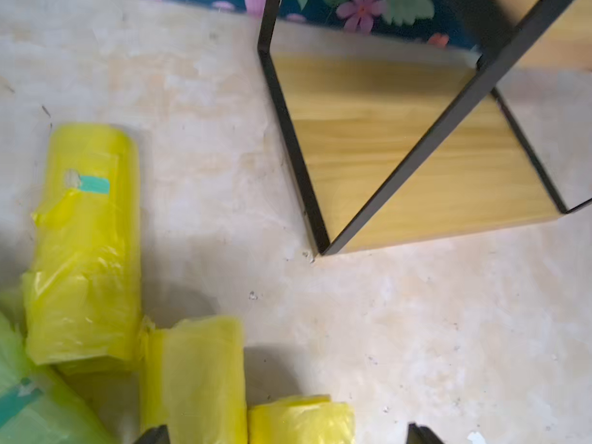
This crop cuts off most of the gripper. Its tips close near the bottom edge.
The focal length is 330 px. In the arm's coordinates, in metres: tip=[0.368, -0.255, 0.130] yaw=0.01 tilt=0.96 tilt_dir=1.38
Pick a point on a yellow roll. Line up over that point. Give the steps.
Yellow roll: at (301, 429)
Where the gripper would land: (252, 439)
Gap right in the picture ≈ 0.022 m
Gap up in the picture ≈ 0.004 m
Picture right, in the arm's axes = (cos(yaw), sin(yaw)) = (cos(0.01), sin(0.01)) = (1.000, 0.010)
Picture up, in the arm's axes = (-sin(yaw), cos(yaw)) = (-0.010, 1.000)
Move = gap right × picture right + gap up × picture up = 0.022 × (1.000, 0.010) + 0.004 × (-0.010, 1.000) = (0.022, 0.004) m
New position = tip + move = (0.368, -0.255) + (0.022, 0.004) = (0.390, -0.251) m
Length of the move = √(0.022² + 0.004²) = 0.022 m
Lined up before the move (within 0.02 m)? 0.022 ≥ 0.02, so no
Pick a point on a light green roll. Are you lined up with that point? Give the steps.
Light green roll: at (14, 443)
Where the gripper would land: (252, 439)
Gap right in the picture ≈ -0.098 m
Gap up in the picture ≈ 0.000 m
Picture right, in the arm's axes = (cos(yaw), sin(yaw)) = (cos(0.01), sin(0.01)) = (1.000, 0.010)
Picture up, in the arm's axes = (-sin(yaw), cos(yaw)) = (-0.010, 1.000)
Move = gap right × picture right + gap up × picture up = -0.098 × (1.000, 0.010) + 0.000 × (-0.010, 1.000) = (-0.098, -0.001) m
New position = tip + move = (0.368, -0.255) + (-0.098, -0.001) = (0.270, -0.256) m
Length of the move = √((-0.098)² + (-0.001)²) = 0.098 m
Lined up (within 0.02 m)? 0.098 ≥ 0.02, so no
